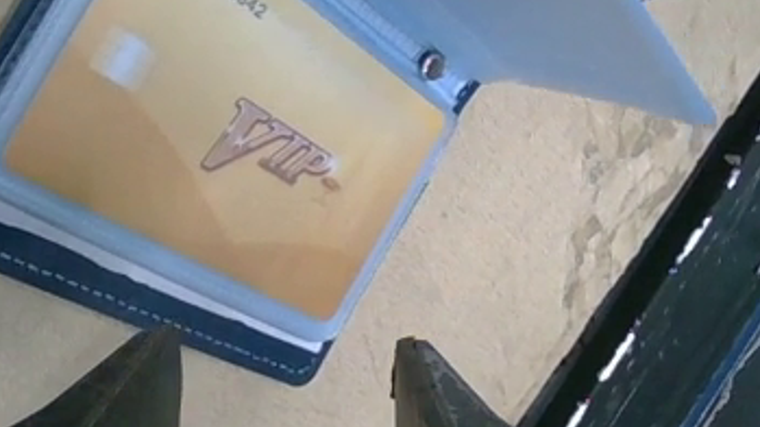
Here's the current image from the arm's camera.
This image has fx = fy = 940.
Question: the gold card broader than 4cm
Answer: yes

